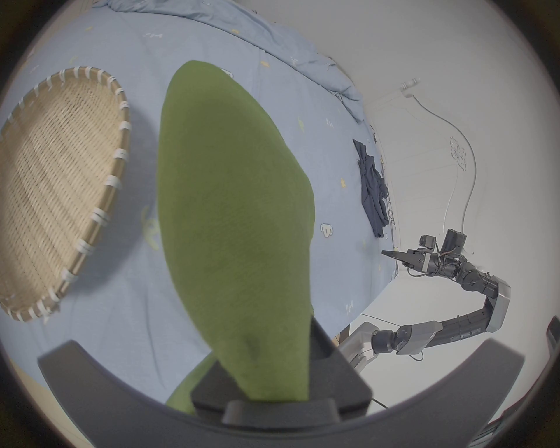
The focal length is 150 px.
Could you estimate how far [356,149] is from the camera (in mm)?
621

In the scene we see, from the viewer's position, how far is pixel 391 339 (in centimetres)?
35.5

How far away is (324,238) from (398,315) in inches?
38.30

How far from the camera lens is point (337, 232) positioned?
1.303 feet

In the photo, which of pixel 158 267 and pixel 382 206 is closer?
pixel 158 267

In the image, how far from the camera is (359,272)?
0.460m

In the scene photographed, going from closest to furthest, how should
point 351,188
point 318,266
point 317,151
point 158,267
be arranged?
point 158,267, point 318,266, point 317,151, point 351,188

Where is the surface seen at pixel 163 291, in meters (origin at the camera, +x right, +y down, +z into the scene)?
(-0.142, 0.082, 0.144)

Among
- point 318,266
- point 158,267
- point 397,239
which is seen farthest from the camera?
point 397,239

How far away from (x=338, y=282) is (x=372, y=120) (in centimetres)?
133.0

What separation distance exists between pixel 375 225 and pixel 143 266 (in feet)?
2.372

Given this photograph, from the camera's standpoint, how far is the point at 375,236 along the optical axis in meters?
0.600

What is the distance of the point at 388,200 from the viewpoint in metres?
0.876

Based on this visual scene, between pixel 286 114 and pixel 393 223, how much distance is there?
3.051 ft

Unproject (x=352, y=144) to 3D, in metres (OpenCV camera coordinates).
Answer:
(0.331, -0.363, 0.602)

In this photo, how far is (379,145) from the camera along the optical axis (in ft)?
3.125

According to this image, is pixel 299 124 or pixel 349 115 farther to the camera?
pixel 349 115

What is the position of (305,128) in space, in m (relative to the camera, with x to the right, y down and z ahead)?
(0.072, -0.266, 0.376)

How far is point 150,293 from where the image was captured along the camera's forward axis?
0.437 ft

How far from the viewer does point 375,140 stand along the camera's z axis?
956mm

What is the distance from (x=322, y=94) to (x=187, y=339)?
0.870m

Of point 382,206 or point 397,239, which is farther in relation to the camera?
point 397,239

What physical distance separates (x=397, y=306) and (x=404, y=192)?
0.768m
